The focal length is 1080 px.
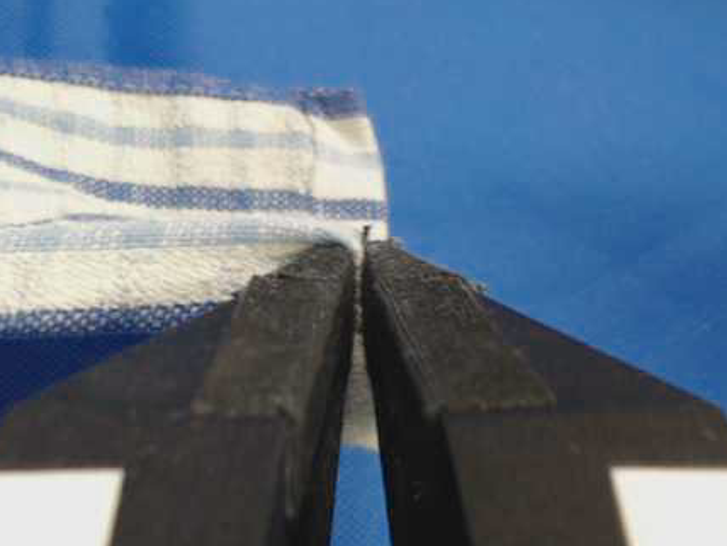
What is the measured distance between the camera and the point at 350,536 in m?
0.225

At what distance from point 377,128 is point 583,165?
5.1 centimetres

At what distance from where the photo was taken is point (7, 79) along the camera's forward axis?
0.772 ft

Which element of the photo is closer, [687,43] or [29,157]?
[29,157]

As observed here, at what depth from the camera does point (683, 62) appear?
0.277 m

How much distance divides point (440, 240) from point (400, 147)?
2.5 cm

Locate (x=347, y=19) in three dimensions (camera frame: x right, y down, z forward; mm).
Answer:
(-4, -62, 262)

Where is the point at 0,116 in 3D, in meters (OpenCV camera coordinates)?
(-0.079, -0.034, 0.230)

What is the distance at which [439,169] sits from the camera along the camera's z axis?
0.254m

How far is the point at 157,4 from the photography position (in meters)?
0.252

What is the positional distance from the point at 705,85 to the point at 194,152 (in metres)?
0.132

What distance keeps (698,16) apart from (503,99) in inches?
2.44

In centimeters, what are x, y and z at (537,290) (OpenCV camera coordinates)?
(4.0, 0.4, 24.9)

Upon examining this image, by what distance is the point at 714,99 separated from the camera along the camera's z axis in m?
0.275

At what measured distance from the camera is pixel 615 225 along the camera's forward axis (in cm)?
25.8

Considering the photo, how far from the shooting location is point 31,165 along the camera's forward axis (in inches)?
8.95

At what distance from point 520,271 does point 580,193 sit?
0.026 metres

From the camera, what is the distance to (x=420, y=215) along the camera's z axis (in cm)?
24.9

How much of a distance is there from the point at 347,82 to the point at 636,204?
7.5cm

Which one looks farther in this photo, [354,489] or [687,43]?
[687,43]
